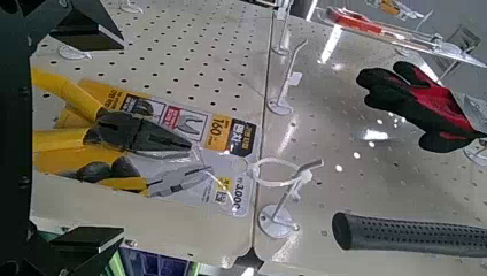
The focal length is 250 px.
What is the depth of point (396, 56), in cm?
59.5
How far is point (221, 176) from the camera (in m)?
0.165
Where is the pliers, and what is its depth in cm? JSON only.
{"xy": [131, 133], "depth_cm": 15.4}
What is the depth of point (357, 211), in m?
0.262
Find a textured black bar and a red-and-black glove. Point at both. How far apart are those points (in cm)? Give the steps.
Textured black bar: at (362, 232), depth ≈ 15.6 cm
Red-and-black glove: at (407, 94), depth ≈ 28.5 cm
Difference across the image ≈ 15.9 cm
Depth difference = 28.5 - 15.6 = 12.9 cm
Distance = √(difference across the image² + depth difference²) = √(15.9² + 12.9²) = 20.5 cm
